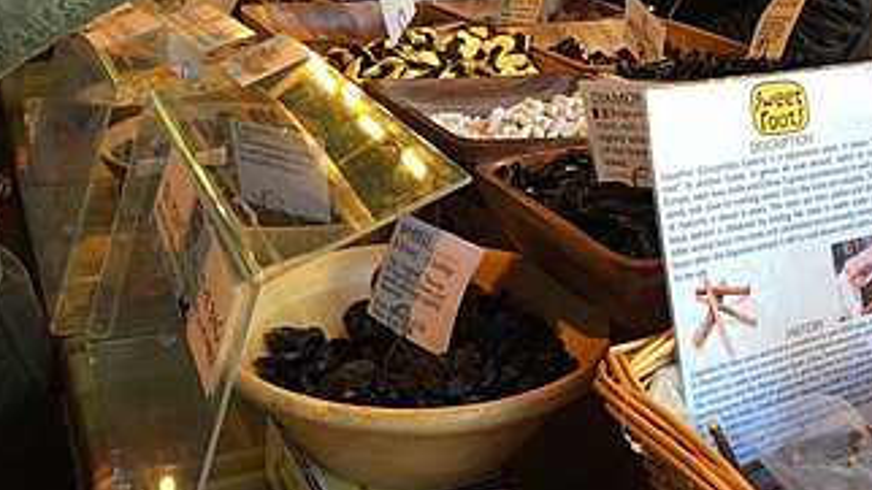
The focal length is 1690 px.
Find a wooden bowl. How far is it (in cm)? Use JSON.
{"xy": [415, 429], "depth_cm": 137.6}
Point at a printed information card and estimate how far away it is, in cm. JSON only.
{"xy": [786, 250], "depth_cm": 132.3}
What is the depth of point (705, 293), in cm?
129.6
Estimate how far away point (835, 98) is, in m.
1.337
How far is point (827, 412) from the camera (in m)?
1.325
